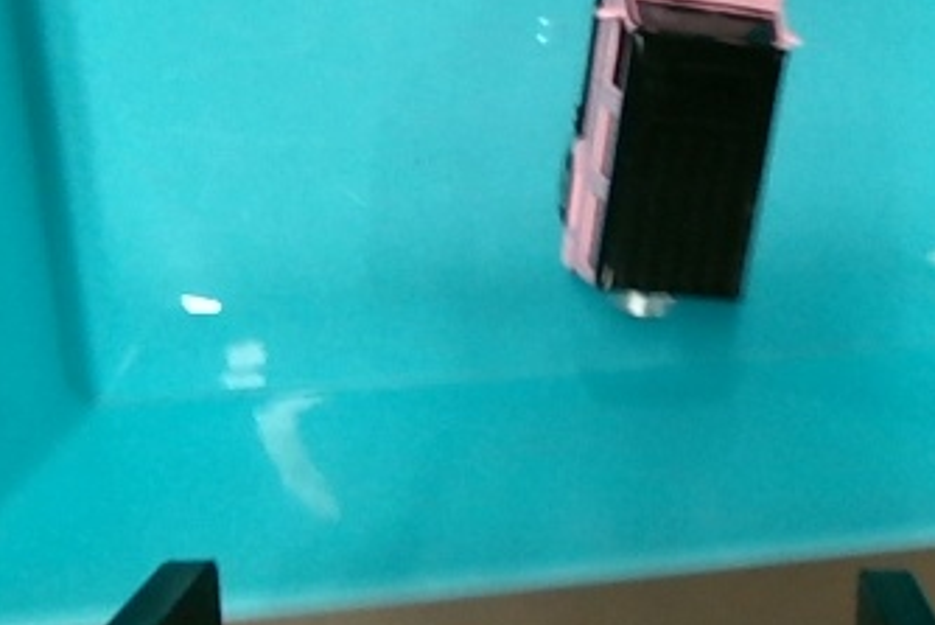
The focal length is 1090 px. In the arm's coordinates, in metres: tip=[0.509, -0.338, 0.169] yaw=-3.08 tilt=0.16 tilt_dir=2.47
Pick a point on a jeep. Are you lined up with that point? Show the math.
Jeep: pixel (678, 110)
Going straight down, the gripper lands at: (512, 278)
Offset right in the picture ≈ 0.041 m
Offset up in the picture ≈ 0.056 m
Picture right, in the arm's axes = (cos(yaw), sin(yaw)) = (cos(-3.08), sin(-3.08)) = (-0.998, -0.062)
Picture up, in the arm's axes = (-sin(yaw), cos(yaw)) = (0.062, -0.998)
Move = offset right * picture right + offset up * picture up = 0.041 * (-0.998, -0.062) + 0.056 * (0.062, -0.998) = (-0.037, -0.058) m
Target = tip + move = (0.509, -0.338) + (-0.037, -0.058) = (0.472, -0.396) m
Distance to move = sqrt((-0.037)^2 + (-0.058)^2) = 0.069 m
Lined up (within 0.02 m)? 0.069 >= 0.02, so no
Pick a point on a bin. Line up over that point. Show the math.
Bin: pixel (561, 533)
Going straight down, the gripper lands at: (512, 278)
Offset right in the picture ≈ 0.008 m
Offset up in the picture ≈ -0.048 m
Picture right, in the arm's axes = (cos(yaw), sin(yaw)) = (cos(-3.08), sin(-3.08)) = (-0.998, -0.062)
Picture up, in the arm's axes = (-sin(yaw), cos(yaw)) = (0.062, -0.998)
Move = offset right * picture right + offset up * picture up = 0.008 * (-0.998, -0.062) + (-0.048) * (0.062, -0.998) = (-0.011, 0.047) m
Target = tip + move = (0.509, -0.338) + (-0.011, 0.047) = (0.498, -0.291) m
Distance to move = sqrt((-0.011)^2 + 0.047^2) = 0.048 m
Lined up already (within 0.02 m)? 0.048 >= 0.02, so no
